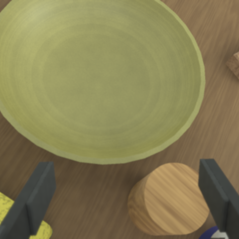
1. What's the distance between the surface at [54, 86] and the bowl @ [95, 76], in cm?
2.9 cm
2. Camera-to-surface at [214, 143] range, in cm?
19.4 cm
3. Let me know the depth of the surface at [187, 163]. Report lengths in cm.
18.4 cm
4. Which of the cylinder @ [168, 201] or the bowl @ [95, 76] is the shorter distance from the camera?
The cylinder
5. between the surface at [187, 8] and the surface at [168, 166] which is further from camera
The surface at [187, 8]
6. Let me know the depth of the surface at [178, 174]. Report lengths in cm.
14.0 cm
